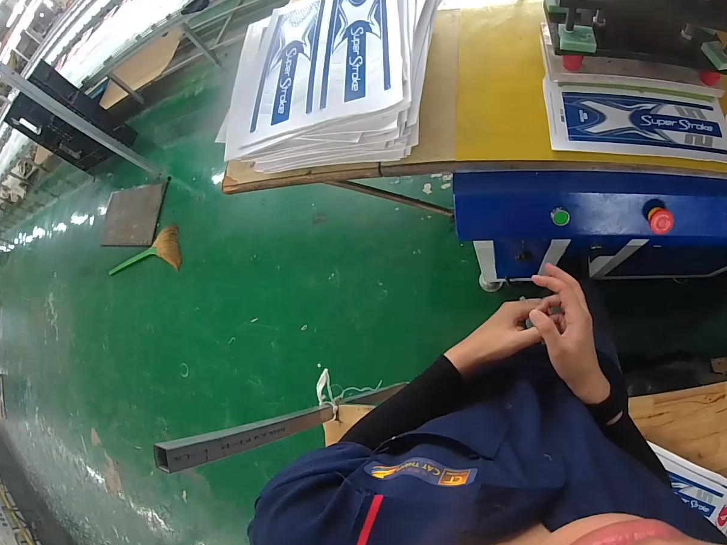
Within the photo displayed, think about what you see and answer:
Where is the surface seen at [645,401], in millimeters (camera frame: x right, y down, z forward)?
(520, 257, 525)

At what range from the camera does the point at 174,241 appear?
2060 mm

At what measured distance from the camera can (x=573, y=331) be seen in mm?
356

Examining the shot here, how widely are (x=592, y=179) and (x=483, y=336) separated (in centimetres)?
26.6

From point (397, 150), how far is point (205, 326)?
1715 millimetres

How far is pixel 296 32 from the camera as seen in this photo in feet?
1.65

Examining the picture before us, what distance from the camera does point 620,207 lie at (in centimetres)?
42.8

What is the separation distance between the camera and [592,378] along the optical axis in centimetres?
34.6

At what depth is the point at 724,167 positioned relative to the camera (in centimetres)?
33.1

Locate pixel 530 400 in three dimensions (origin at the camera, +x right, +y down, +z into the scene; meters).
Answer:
(0.185, 0.150, 0.376)

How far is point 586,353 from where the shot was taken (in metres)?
0.35

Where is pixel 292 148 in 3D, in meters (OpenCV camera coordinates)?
(-0.099, -0.160, 0.468)

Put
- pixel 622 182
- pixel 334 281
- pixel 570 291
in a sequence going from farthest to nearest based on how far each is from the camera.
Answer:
pixel 334 281, pixel 622 182, pixel 570 291

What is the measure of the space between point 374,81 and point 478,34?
261 millimetres

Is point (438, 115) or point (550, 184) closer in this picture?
point (550, 184)

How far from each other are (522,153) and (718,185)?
33.1 centimetres

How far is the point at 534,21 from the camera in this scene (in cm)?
49.0

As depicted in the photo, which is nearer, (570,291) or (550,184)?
(570,291)

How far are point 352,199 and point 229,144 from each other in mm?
1253

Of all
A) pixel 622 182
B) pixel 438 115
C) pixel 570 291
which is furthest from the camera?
pixel 438 115

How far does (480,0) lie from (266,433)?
1061 mm

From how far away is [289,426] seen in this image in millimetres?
583
